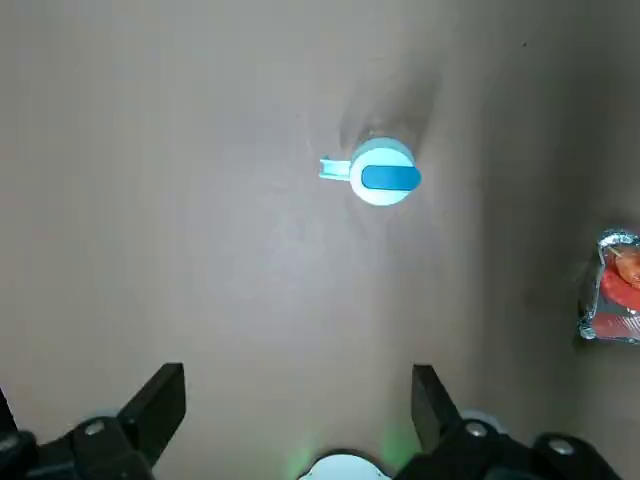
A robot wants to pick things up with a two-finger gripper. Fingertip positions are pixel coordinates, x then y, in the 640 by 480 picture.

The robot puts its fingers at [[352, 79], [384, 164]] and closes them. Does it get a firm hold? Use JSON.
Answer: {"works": false, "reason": "finger_hits_object"}

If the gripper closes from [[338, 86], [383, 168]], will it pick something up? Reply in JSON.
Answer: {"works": false, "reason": "finger_hits_object"}

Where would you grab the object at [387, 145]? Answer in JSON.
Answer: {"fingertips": [[340, 177], [427, 159]]}

